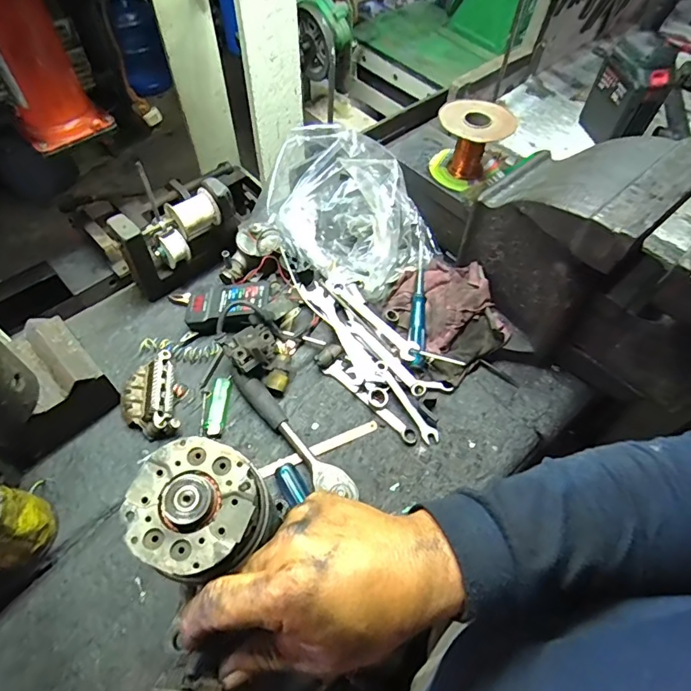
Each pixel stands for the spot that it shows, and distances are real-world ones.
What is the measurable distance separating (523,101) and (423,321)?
2.075ft

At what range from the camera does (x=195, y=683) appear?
0.820 feet

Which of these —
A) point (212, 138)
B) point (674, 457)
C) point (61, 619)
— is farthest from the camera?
point (212, 138)

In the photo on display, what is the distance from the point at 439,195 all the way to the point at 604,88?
0.466m

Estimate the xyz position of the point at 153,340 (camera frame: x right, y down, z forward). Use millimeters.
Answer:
(-273, -8, 671)

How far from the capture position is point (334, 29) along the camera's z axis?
95.2cm

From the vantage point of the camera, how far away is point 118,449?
23.16 inches

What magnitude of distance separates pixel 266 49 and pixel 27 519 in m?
0.745

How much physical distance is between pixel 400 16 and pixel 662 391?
132.2 cm

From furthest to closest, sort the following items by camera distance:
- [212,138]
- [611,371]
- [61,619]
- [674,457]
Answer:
[212,138] > [611,371] > [61,619] > [674,457]

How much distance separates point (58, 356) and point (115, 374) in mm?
95

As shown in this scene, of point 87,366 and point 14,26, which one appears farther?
point 14,26

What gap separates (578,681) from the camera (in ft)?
0.803

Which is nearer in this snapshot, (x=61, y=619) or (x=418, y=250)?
(x=61, y=619)

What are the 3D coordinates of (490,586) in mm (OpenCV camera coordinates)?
(79, 132, 258)

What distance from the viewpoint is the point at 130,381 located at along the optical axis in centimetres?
62.0

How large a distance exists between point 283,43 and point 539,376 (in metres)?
0.673

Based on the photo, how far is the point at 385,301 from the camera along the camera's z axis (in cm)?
69.2

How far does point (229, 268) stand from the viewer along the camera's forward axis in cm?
69.8

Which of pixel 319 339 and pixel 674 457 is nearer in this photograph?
pixel 674 457

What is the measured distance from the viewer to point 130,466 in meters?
0.577

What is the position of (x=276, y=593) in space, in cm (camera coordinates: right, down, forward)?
(-3.3, 12.0, 22.8)

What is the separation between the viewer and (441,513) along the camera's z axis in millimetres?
286
